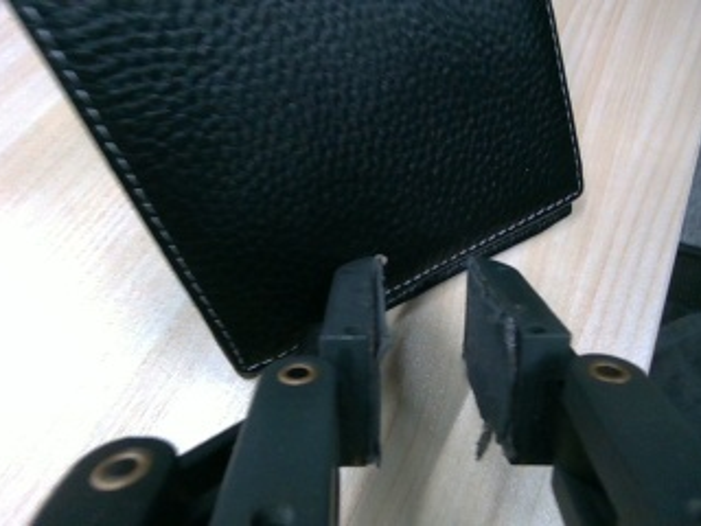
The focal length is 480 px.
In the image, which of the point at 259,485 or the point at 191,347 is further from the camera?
the point at 191,347

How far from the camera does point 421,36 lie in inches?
4.28

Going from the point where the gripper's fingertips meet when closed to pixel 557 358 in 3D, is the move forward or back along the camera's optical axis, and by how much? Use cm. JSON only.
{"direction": "back", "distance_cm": 4.4}

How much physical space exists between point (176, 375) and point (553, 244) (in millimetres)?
106

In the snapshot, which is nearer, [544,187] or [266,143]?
[266,143]

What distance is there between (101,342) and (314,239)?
6.6 centimetres

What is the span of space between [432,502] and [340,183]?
74mm

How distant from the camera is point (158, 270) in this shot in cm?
13.6

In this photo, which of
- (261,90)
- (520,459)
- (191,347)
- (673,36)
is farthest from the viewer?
(673,36)

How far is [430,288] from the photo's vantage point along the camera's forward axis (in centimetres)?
12.6

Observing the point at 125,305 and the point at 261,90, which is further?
the point at 125,305

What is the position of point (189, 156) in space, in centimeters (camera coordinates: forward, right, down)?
(10.0, -3.3, -2.2)

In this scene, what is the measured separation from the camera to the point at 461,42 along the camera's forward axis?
112 millimetres

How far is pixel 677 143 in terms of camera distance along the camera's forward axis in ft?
0.48

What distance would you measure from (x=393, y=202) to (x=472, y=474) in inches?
2.58

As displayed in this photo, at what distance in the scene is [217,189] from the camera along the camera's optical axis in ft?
0.34

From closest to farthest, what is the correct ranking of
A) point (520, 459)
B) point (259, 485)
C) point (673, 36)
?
point (259, 485) → point (520, 459) → point (673, 36)

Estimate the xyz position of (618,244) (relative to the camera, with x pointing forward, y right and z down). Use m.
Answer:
(0.129, 0.076, -0.005)

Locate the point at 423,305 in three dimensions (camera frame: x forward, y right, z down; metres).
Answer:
(0.125, 0.020, 0.011)

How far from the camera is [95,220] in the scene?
0.482 ft

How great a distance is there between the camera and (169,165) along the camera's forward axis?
3.92 inches

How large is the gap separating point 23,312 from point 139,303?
0.03 m

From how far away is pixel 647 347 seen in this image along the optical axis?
0.375ft

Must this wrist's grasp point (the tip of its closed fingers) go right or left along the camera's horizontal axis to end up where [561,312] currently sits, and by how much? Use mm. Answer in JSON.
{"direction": "right", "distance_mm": 37}

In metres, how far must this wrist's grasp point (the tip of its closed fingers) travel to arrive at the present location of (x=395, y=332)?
0.01

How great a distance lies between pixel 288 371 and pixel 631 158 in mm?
133

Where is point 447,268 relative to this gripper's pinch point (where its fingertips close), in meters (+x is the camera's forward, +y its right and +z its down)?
(0.013, 0.008, -0.006)
